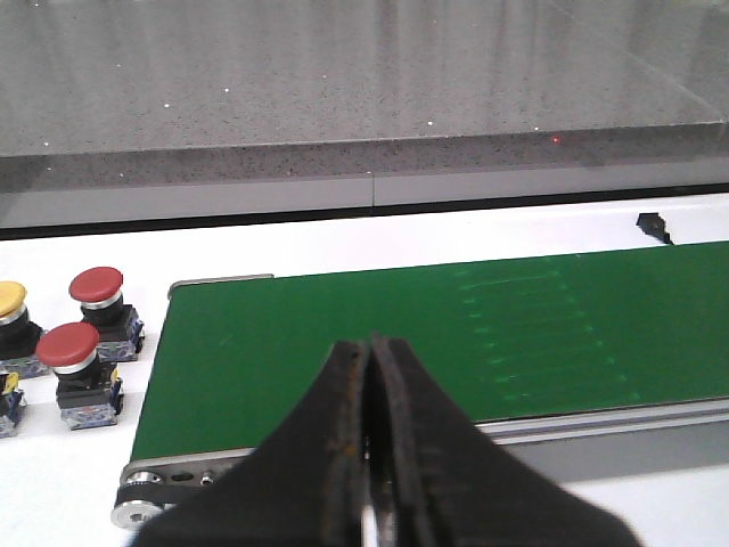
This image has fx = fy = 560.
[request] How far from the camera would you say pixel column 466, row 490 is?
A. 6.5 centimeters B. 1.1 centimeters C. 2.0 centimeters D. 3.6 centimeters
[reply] A.
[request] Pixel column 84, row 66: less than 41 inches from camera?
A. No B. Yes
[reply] B.
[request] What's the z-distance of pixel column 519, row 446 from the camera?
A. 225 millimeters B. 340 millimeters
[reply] B.
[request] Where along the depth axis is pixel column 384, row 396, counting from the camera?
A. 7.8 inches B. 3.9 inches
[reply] B.
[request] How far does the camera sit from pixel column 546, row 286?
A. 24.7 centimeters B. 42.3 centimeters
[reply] B.
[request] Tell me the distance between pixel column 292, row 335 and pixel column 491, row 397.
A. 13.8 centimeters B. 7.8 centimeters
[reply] A.
